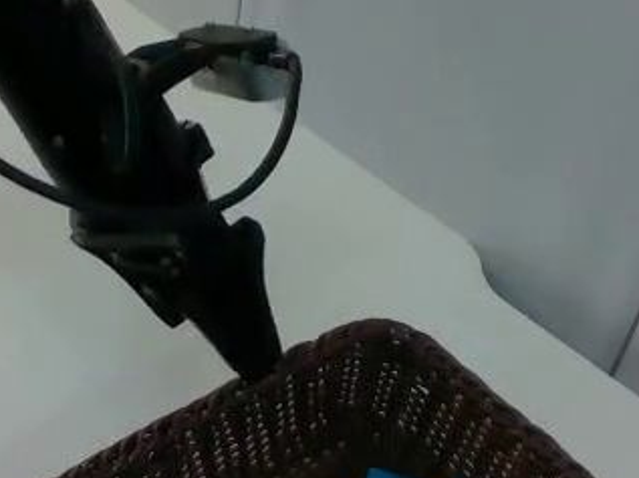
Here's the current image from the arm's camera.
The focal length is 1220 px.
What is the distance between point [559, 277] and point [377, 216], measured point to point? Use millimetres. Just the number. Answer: 142
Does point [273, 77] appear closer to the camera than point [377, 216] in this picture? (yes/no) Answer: yes
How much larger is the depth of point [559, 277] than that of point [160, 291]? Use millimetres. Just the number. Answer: 337
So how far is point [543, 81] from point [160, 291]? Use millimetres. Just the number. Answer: 371
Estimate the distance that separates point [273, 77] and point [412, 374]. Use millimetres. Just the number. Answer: 228
